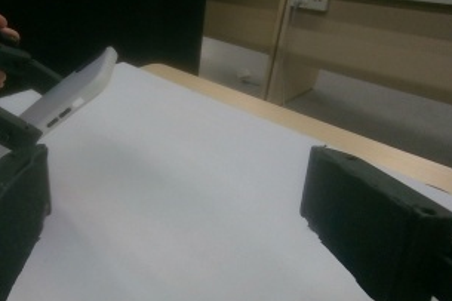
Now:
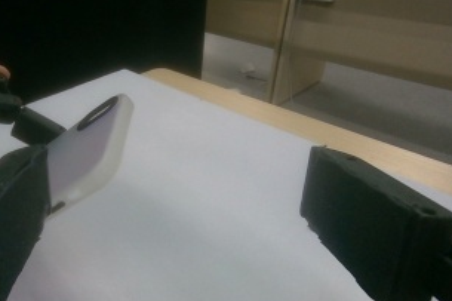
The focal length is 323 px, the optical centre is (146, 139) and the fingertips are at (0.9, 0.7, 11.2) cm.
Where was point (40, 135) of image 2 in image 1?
[44, 83]
